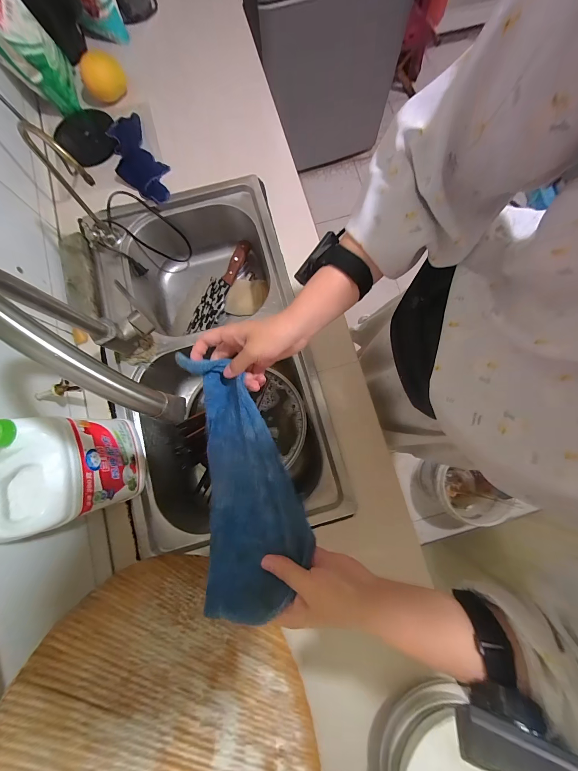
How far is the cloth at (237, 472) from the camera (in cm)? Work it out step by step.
Opposite edges: (225, 359), (256, 626)
Actual span ≈ 31.8 cm
Apparent span = √((256 - 225)² + (626 - 359)²) = 269 px
Focal length ≈ 290 px
Depth = focal length · actual span / apparent span = 290 · 31.8 / 269 = 34.3 cm
